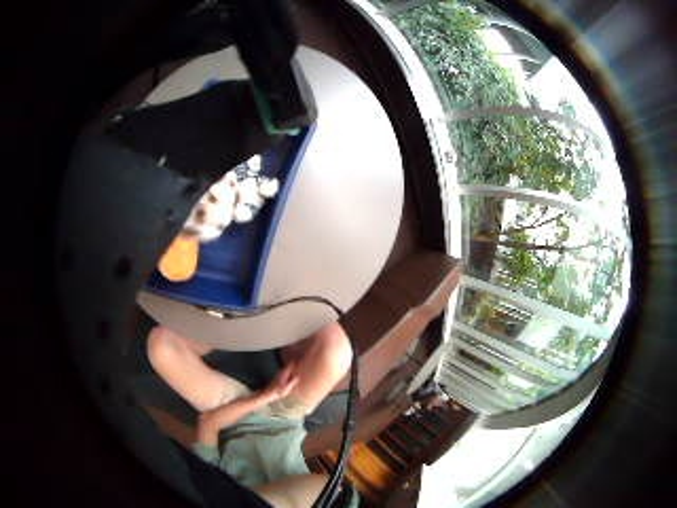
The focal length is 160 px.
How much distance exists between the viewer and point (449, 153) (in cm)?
103.1

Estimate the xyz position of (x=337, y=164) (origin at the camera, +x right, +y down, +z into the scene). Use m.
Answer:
(-0.017, -0.219, 0.403)

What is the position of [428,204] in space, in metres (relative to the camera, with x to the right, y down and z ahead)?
(0.753, -0.361, 1.292)

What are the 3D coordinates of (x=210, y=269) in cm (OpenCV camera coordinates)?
(-28.6, 5.4, 27.6)

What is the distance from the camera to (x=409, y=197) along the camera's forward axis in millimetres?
1320

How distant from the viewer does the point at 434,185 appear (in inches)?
45.38

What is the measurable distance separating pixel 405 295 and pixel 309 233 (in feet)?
2.817

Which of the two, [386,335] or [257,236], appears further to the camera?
[386,335]

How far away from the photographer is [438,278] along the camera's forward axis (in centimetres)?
101.4

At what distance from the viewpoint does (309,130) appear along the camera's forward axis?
254mm

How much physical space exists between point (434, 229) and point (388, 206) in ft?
3.507

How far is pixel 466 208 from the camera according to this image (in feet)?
4.190

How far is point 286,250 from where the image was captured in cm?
37.8

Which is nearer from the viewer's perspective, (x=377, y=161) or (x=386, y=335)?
(x=377, y=161)

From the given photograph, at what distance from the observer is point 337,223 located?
442 mm

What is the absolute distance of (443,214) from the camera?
3.739 ft

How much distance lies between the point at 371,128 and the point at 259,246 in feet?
1.561

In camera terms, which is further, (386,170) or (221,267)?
(386,170)

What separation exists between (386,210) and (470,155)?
120.2cm

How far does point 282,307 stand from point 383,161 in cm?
54.5

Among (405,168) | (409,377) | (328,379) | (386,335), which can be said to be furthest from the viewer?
(409,377)

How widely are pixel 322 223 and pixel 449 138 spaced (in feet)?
4.762

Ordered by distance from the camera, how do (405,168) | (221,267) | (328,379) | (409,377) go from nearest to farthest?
1. (221,267)
2. (328,379)
3. (405,168)
4. (409,377)
